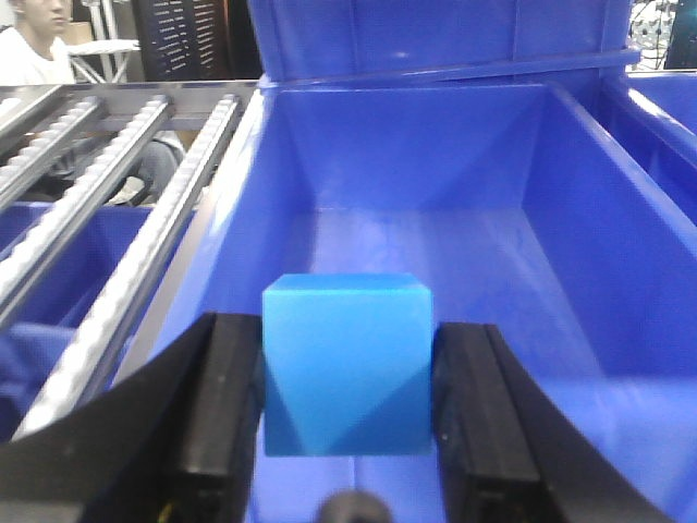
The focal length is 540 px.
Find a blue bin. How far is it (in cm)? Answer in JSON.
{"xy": [492, 191], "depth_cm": 70.1}
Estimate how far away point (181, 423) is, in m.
0.084
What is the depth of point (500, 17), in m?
0.629
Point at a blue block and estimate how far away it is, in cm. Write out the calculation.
Pixel: (346, 337)
Opposite edges: (347, 275), (347, 454)
Size in pixels = 454 − 275 = 179 px
Physical size ≈ 3.7 cm
Depth = focal length × physical size / size in pixels = 540 × 3.7 / 179 = 11.2 cm
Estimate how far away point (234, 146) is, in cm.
55.8
